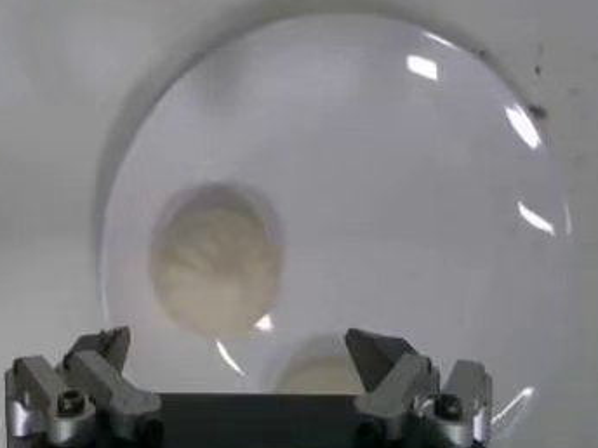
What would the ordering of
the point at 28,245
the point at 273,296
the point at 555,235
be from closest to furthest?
the point at 28,245
the point at 273,296
the point at 555,235

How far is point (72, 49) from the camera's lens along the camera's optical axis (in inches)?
13.64

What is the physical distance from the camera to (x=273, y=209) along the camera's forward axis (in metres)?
0.384

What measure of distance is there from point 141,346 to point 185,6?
225 millimetres

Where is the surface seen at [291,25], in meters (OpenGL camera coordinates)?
(-0.006, 0.126, -0.360)

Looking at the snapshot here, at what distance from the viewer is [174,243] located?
362 mm

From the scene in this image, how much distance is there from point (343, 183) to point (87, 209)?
0.172 metres

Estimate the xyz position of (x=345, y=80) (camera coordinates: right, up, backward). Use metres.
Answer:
(0.029, 0.095, -0.383)

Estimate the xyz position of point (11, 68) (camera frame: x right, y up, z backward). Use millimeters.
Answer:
(-183, 99, -337)

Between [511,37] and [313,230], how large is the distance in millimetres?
200

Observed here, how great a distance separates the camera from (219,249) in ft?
1.227

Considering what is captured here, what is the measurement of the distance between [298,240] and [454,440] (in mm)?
241

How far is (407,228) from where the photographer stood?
410mm

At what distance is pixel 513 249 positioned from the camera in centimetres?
42.9

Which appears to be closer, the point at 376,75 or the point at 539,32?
the point at 376,75

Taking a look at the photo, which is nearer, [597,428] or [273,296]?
[273,296]

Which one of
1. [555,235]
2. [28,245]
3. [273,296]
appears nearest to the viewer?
[28,245]

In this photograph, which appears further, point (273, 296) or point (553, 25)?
point (553, 25)

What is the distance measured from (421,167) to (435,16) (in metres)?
0.107

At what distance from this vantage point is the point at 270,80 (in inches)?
14.44

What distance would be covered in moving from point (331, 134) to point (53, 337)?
0.227 m

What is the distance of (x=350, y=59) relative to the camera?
1.244 ft

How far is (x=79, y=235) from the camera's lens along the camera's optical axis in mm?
352
